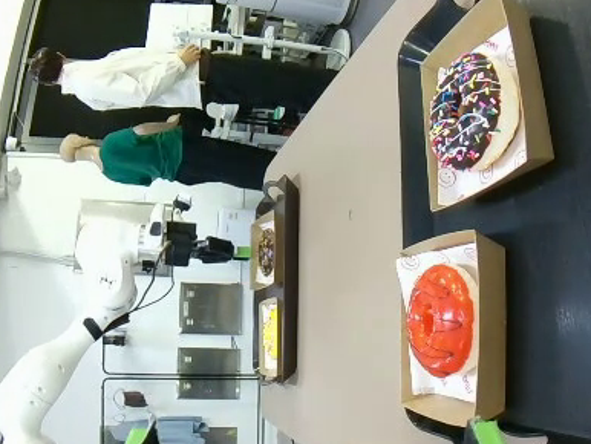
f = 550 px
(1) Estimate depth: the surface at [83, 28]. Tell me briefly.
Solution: I'd estimate 15.4 feet.
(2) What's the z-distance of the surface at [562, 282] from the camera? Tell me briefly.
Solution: Looks like 1.1 feet.
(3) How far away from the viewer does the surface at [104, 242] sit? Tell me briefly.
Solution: I'd say 3.4 feet.
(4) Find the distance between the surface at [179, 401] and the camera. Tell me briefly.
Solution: I'd estimate 14.1 feet.
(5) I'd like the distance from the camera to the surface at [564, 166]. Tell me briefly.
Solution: 1.1 feet or so.
